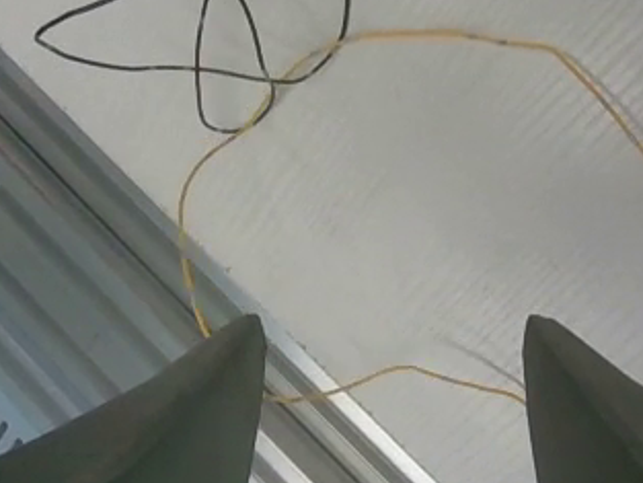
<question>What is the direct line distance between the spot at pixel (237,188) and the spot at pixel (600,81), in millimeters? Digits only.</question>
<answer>149</answer>
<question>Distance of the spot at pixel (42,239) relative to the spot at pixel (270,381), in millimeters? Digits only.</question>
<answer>127</answer>
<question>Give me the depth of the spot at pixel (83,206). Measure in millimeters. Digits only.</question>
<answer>367</answer>
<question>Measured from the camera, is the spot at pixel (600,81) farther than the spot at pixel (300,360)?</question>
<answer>no</answer>
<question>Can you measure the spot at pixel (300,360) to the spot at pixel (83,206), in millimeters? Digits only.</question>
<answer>121</answer>
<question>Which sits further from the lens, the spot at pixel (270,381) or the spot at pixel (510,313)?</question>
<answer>spot at pixel (270,381)</answer>
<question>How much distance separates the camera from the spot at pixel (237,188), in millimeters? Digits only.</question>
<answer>334</answer>
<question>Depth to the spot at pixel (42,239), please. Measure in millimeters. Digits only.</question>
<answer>378</answer>
